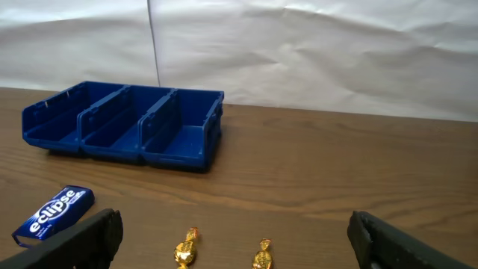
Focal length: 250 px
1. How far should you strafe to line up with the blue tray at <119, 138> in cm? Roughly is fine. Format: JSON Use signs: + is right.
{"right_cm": -23}
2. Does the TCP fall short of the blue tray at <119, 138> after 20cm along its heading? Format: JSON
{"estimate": true}
